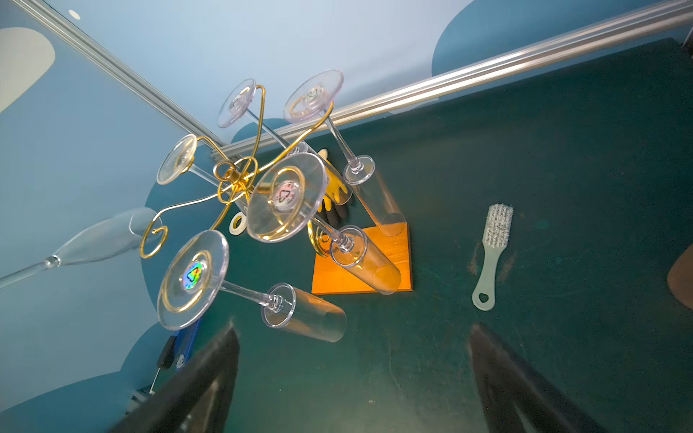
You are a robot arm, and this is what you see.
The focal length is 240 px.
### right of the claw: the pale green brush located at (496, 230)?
Yes.

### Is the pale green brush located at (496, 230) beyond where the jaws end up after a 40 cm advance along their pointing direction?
No.

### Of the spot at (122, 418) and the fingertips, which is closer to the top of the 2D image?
The fingertips.

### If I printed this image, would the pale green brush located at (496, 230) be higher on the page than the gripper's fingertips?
Yes.

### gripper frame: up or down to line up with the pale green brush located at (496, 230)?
Down.

